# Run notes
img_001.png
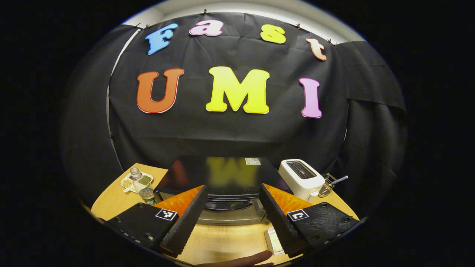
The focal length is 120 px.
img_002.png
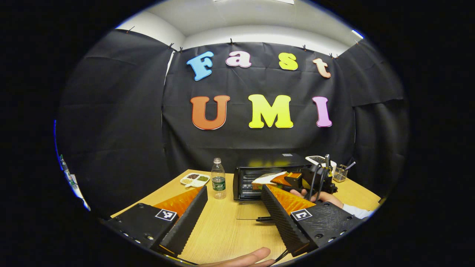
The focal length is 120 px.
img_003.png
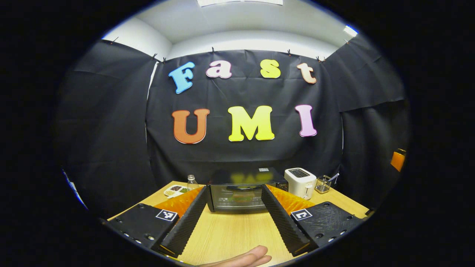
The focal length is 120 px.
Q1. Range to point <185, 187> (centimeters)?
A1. 64.6

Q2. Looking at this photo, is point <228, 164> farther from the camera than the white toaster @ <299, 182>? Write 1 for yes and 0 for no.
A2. 1

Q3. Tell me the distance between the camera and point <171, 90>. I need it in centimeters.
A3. 85.2

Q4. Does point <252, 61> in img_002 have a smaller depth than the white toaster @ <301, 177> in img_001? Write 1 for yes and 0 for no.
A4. 0

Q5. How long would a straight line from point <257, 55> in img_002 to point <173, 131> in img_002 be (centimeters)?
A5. 104.1

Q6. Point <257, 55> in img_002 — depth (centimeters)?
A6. 84.0

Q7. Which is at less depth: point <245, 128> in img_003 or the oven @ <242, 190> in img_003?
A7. oven @ <242, 190> in img_003

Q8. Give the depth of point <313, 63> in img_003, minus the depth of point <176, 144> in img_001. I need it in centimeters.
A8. 16.5

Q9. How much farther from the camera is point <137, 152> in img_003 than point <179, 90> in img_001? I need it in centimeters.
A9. 10.2

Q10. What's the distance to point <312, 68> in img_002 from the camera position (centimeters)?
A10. 72.6

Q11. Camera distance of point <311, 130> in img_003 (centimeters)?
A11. 79.7

